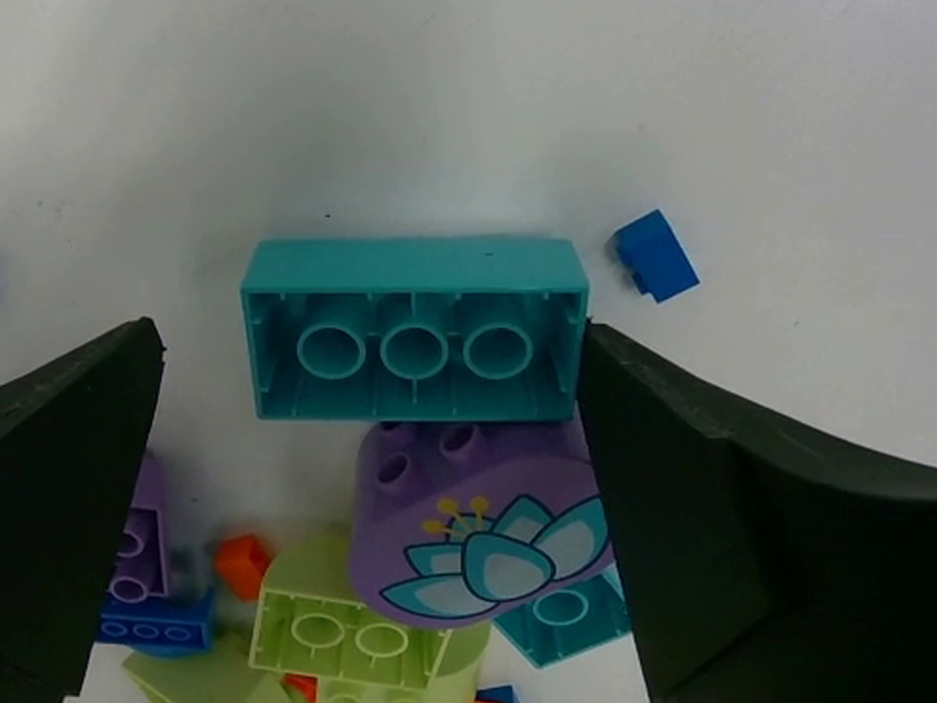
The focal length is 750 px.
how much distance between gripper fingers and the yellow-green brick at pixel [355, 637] 8.9 cm.
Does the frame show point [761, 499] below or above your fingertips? Below.
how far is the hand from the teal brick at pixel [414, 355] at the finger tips 1.1 cm.
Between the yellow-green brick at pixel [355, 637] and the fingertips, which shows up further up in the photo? The fingertips.
